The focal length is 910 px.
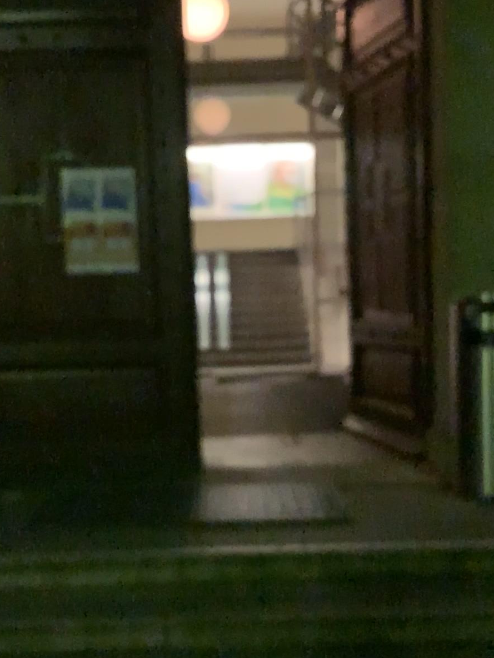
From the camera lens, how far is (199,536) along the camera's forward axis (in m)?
4.10

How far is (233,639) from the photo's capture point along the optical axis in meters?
3.55

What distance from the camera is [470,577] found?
12.4 ft

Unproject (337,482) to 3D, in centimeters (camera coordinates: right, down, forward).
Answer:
(49, 83, 489)

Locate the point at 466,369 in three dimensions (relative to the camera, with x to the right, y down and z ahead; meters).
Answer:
(1.13, 0.21, 4.70)

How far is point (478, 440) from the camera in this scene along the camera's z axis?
15.1 ft

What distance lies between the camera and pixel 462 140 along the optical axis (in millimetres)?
5022

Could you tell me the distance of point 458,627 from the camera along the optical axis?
11.6 feet

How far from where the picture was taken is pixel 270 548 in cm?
396

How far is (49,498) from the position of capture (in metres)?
4.70

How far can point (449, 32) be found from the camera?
5.00 m
